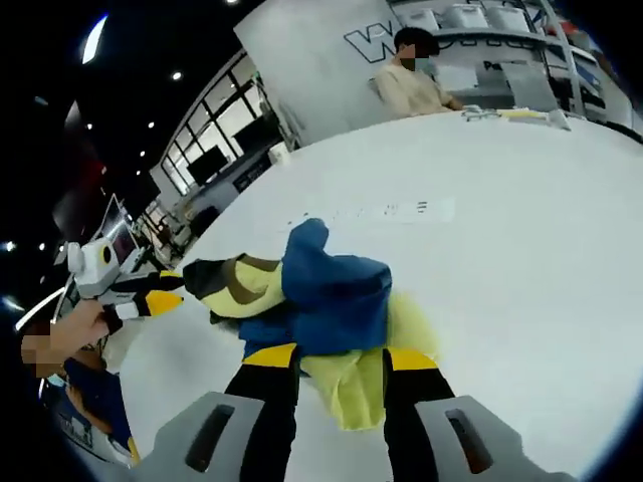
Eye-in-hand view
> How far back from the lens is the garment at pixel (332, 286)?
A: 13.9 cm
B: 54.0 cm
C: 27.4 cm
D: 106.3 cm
A
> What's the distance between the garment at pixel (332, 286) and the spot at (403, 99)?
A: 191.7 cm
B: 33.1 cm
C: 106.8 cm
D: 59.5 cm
C
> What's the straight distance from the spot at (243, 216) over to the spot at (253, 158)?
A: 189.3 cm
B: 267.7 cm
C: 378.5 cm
A
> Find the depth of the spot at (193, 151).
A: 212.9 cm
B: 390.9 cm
B
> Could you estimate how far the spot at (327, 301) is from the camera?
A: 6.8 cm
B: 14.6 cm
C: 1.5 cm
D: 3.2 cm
B
